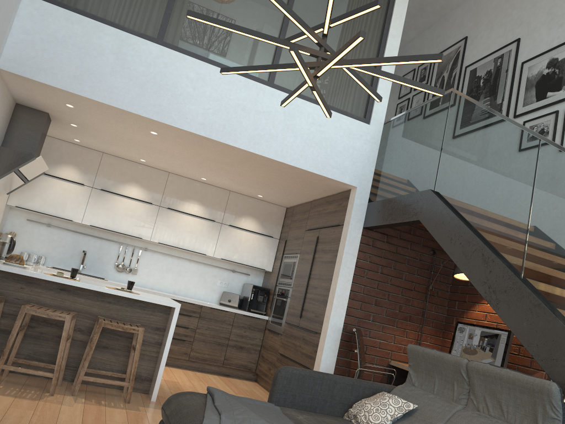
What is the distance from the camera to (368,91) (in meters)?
2.49

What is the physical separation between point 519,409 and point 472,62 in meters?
4.74

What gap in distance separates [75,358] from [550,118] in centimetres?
491

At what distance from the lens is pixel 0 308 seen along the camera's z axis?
13.2 ft

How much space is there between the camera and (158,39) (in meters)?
4.56

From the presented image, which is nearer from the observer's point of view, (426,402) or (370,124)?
(426,402)

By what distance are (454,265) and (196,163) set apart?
10.3 ft

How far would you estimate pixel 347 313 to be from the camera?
195 inches

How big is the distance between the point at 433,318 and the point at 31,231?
4.97 m

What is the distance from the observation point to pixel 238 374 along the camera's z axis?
6.36 meters

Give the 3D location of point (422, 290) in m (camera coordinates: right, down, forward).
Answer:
(1.51, 0.84, 5.27)

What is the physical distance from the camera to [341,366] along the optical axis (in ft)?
16.0

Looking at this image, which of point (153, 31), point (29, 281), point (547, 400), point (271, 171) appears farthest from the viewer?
point (271, 171)

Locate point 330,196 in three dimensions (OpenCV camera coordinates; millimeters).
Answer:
(557, -177, 5708)

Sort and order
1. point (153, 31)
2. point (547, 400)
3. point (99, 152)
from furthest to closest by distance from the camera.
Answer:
point (99, 152)
point (153, 31)
point (547, 400)

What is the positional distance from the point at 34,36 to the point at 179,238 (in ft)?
10.0

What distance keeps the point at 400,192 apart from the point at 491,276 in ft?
5.16

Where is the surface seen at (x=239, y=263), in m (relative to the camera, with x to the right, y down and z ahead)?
(-0.59, 0.70, 6.74)

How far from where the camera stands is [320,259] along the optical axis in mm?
5478

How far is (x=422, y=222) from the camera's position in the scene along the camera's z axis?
4129 millimetres

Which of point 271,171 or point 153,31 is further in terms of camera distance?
point 271,171

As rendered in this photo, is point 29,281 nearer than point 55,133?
Yes

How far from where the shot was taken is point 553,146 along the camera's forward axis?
311 cm
